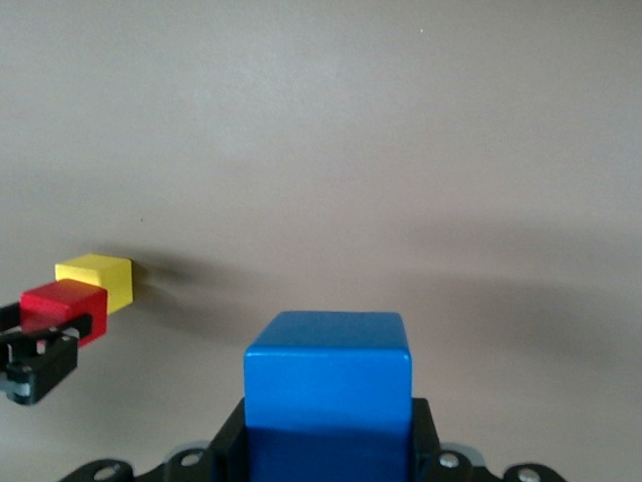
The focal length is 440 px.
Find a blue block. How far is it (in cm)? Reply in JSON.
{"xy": [326, 373], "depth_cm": 12.8}
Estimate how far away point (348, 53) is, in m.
0.390
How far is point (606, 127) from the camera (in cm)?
37.8
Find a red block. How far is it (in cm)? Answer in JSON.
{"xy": [49, 305], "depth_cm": 38.0}
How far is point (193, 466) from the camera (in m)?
0.112
